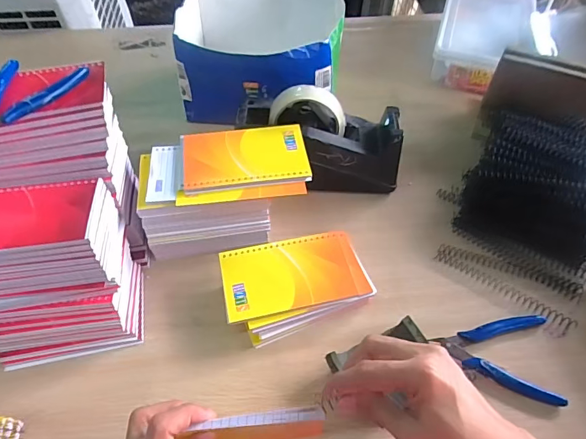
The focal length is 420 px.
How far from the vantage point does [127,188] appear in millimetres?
462

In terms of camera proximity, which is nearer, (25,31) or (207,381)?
(207,381)

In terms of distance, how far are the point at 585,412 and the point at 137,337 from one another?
0.427 metres

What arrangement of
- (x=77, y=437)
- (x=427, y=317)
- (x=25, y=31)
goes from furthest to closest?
(x=25, y=31) → (x=427, y=317) → (x=77, y=437)

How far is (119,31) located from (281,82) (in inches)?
18.35

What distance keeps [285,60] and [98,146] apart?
0.803 ft

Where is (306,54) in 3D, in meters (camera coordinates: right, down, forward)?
(0.016, -0.202, 0.514)

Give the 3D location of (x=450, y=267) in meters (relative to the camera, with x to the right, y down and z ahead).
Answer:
(0.177, 0.054, 0.472)

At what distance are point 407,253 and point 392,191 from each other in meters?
0.097

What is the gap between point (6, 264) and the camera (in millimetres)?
356

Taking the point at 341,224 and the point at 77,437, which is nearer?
the point at 77,437

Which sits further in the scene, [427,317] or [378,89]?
[378,89]

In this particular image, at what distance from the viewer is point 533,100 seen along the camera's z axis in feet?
1.874

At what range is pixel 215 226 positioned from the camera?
45.6 centimetres

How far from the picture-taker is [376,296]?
453 mm

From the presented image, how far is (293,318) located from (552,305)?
0.899 ft

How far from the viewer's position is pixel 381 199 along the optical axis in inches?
21.24

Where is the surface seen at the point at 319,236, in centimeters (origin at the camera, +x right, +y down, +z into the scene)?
(2.9, 1.9, 46.1)

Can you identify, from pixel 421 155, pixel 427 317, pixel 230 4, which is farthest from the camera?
pixel 230 4

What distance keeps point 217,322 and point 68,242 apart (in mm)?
165

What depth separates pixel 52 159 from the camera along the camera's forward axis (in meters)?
0.401

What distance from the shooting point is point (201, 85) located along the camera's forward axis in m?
0.580

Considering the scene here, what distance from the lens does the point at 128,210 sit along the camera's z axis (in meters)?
0.451
